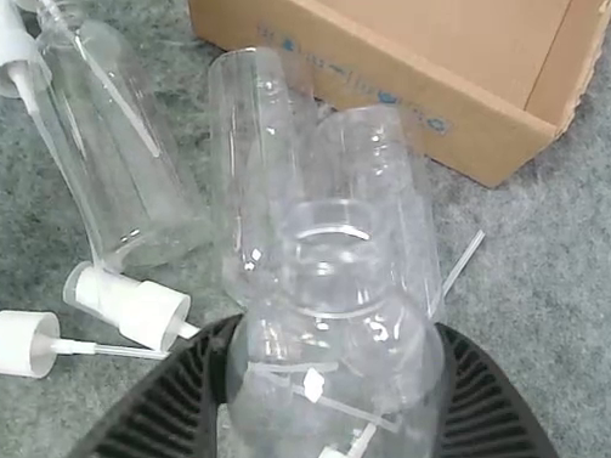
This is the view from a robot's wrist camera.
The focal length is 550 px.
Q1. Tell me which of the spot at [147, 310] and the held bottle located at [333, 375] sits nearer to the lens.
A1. the held bottle located at [333, 375]

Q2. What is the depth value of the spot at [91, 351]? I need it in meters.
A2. roughly 0.202 meters

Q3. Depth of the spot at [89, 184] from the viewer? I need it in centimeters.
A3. roughly 22.6 centimeters

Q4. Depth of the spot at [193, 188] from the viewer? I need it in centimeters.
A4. roughly 23.3 centimeters

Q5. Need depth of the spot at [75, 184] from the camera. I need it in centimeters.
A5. roughly 22.6 centimeters

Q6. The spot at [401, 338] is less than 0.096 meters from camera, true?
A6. no

